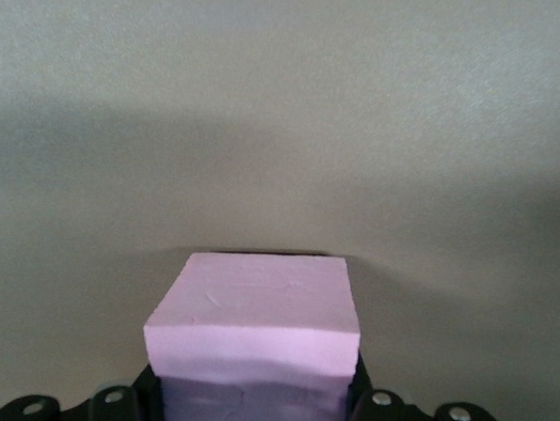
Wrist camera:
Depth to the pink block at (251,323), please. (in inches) ~4.8in
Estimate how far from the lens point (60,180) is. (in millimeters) ~179mm
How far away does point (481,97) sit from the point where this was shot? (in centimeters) ~16.7cm
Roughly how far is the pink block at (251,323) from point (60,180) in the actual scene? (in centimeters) ~11.4cm
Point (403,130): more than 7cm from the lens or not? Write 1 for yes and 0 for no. 1
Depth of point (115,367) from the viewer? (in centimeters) ~19.7cm
